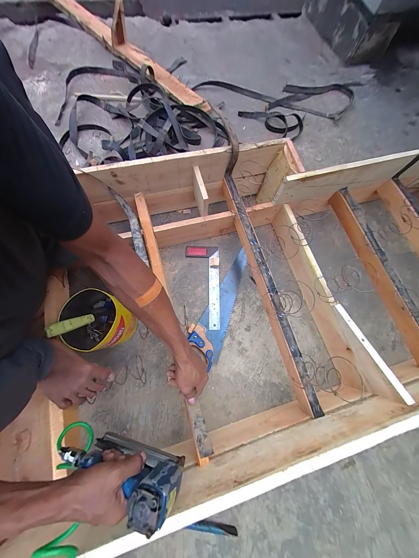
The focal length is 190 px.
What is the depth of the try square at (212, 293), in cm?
67.6
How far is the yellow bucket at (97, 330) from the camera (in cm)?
55.5
